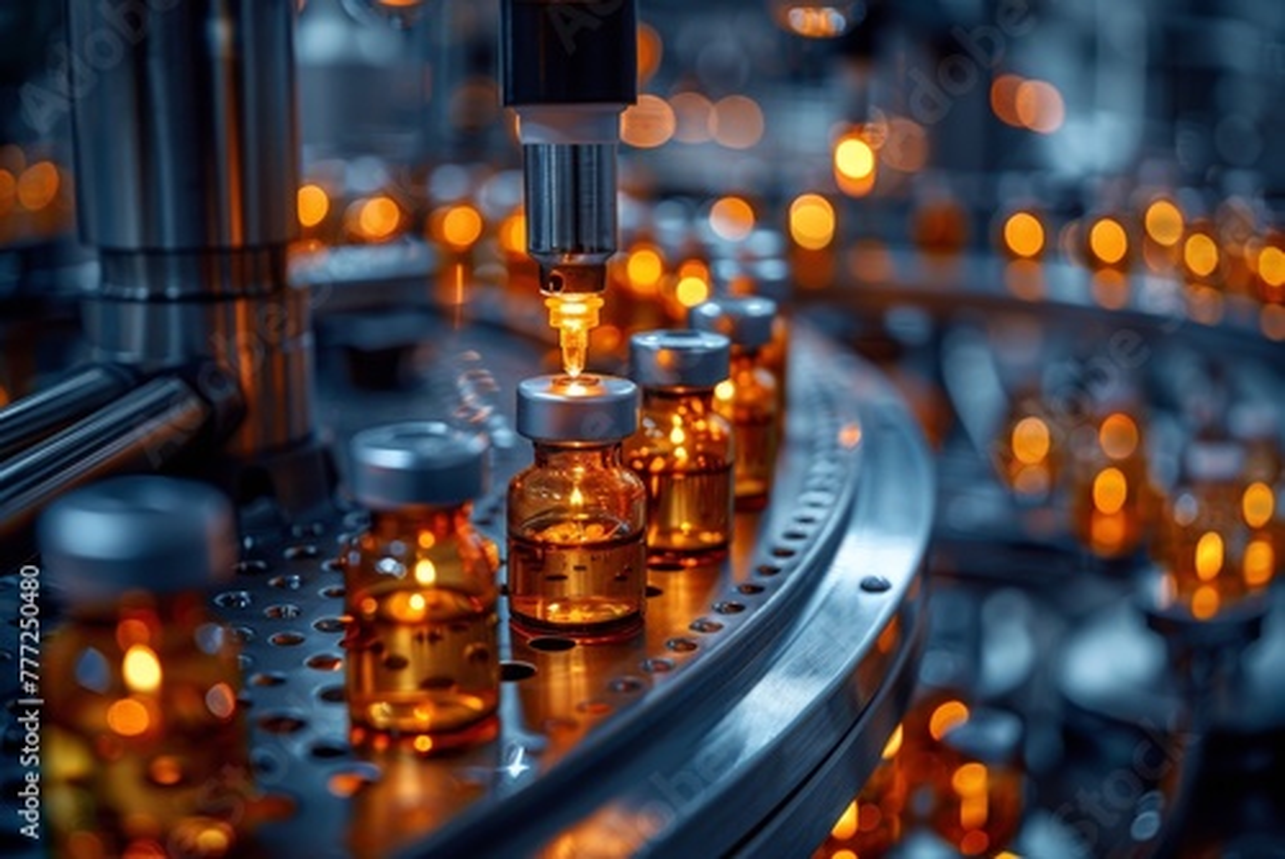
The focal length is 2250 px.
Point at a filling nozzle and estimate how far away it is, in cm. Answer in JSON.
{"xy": [571, 230], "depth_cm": 33.8}
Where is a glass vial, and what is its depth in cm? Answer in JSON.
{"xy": [420, 592], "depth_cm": 30.7}
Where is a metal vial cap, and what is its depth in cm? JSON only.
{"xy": [137, 538], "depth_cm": 26.7}
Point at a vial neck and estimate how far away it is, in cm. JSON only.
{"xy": [420, 520], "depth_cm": 30.5}
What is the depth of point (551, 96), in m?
0.33
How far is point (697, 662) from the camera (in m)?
0.33
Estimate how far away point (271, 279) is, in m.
0.42
